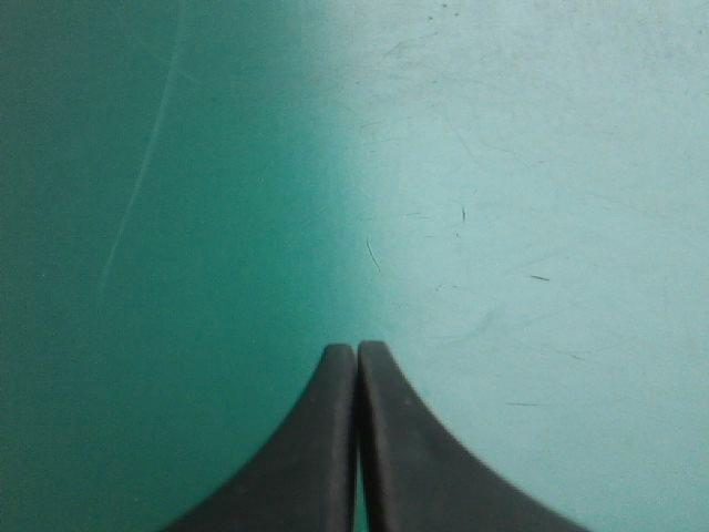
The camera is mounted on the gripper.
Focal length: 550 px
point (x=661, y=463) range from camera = 26 cm
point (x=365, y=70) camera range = 34 cm
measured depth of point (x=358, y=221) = 30 cm
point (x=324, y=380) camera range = 10 cm
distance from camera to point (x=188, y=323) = 29 cm
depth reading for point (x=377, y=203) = 31 cm
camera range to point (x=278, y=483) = 7 cm
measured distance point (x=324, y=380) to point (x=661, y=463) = 23 cm
